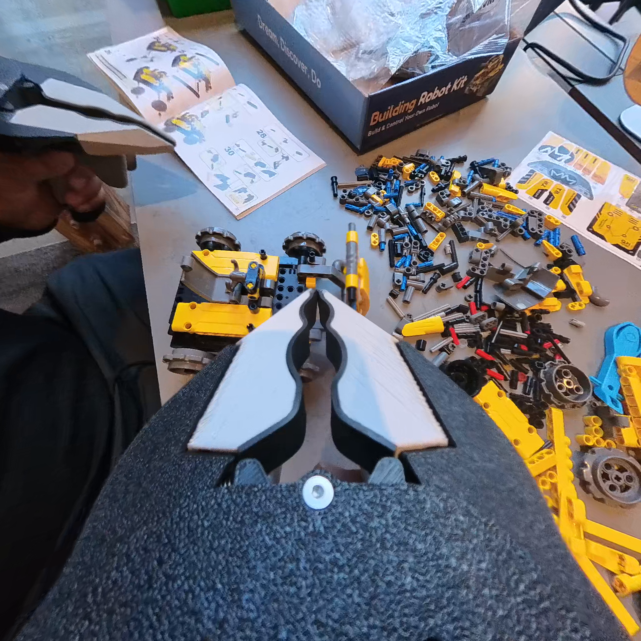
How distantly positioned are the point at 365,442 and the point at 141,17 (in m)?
0.674

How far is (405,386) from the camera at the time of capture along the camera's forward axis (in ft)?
0.262

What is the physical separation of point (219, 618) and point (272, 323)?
0.081m

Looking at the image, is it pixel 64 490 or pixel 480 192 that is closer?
pixel 64 490

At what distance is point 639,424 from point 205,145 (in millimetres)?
484

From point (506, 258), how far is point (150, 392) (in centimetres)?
40.8

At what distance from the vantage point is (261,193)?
11.72 inches

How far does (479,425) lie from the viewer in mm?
69

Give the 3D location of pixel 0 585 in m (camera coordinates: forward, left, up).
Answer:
(0.183, 0.218, -0.180)

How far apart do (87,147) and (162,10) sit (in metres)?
0.422

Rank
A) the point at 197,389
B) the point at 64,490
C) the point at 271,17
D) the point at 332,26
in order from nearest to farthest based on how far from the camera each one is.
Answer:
the point at 197,389 < the point at 64,490 < the point at 271,17 < the point at 332,26

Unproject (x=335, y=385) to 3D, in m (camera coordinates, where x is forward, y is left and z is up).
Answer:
(0.080, -0.005, -0.019)

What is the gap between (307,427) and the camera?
0.702 feet

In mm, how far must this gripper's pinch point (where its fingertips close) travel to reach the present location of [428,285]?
147

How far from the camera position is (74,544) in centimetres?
21.9

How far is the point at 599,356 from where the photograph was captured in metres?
0.239

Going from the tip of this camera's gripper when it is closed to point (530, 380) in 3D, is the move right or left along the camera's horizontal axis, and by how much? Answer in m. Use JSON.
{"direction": "right", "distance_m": 0.177}

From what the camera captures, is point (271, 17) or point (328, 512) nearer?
point (328, 512)

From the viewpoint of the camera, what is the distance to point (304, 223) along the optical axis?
0.286 meters

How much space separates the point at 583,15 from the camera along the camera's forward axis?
1.426 ft

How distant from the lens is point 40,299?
35.7 cm

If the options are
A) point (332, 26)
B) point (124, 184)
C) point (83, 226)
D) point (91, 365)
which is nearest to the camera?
point (124, 184)

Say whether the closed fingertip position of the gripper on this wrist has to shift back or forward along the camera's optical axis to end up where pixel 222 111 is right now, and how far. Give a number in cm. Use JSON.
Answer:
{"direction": "forward", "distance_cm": 17.4}

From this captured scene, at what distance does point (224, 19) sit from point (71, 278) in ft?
1.507

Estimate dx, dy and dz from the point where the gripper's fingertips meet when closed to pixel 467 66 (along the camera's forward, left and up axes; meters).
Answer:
(0.146, -0.164, 0.267)

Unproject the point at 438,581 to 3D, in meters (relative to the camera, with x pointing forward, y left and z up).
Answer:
(0.041, -0.018, -0.040)
